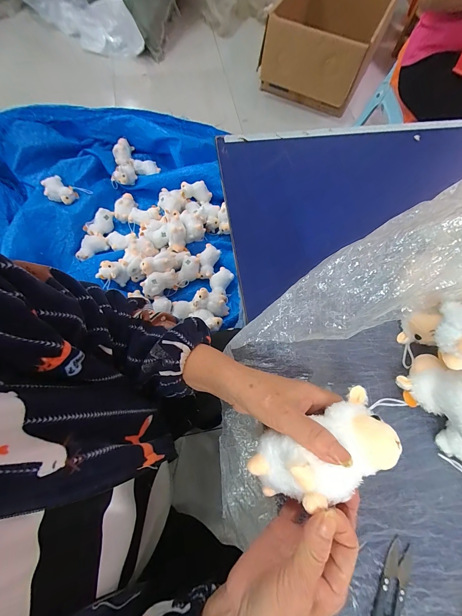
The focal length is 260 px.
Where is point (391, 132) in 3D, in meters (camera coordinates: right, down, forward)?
(0.302, -0.330, 0.487)

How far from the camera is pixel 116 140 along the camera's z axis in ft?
3.247

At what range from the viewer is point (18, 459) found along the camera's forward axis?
16.3 centimetres

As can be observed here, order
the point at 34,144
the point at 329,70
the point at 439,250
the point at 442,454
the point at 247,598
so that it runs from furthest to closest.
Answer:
the point at 329,70 > the point at 34,144 > the point at 442,454 > the point at 439,250 > the point at 247,598

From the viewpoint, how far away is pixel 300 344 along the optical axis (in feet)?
1.037

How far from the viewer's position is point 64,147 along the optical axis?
0.920 meters

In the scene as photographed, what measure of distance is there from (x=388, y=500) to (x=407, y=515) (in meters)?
0.022

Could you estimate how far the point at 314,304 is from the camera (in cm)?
28.2

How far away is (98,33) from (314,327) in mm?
1605

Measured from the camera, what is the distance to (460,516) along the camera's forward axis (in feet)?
0.892

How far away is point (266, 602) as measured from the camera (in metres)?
0.182

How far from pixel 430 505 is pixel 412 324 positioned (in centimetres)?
19.4

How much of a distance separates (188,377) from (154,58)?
5.527 feet

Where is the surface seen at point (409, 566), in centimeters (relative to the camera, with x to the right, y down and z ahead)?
(17.6, 25.4, 25.6)

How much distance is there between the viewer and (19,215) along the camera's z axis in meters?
0.855

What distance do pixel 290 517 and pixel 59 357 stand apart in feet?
0.824

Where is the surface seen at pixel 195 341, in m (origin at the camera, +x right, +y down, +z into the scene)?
(-0.040, 0.038, 0.292)

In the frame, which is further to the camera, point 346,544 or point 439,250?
point 439,250

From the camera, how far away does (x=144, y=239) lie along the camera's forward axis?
886 mm

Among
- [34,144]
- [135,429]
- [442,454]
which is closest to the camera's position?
[135,429]

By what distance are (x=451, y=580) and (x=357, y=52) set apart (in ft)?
5.469

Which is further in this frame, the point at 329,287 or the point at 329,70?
the point at 329,70

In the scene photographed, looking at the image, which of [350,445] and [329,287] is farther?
[329,287]
